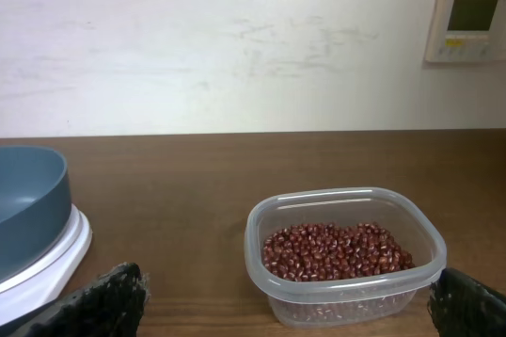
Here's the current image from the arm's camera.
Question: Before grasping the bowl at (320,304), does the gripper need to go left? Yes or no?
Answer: no

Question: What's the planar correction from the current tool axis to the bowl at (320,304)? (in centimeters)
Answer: The in-plane displacement from the gripper axis to the bowl at (320,304) amounts to 2.1 centimeters right and 12.0 centimeters down.

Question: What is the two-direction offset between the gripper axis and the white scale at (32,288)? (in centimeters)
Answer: It's 22.6 centimeters left and 13.3 centimeters down in the gripper's frame.

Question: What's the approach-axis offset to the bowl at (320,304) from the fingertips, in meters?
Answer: The bowl at (320,304): 0.098 meters.

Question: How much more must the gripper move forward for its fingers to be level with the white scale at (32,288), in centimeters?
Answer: 12.3 centimeters or so.

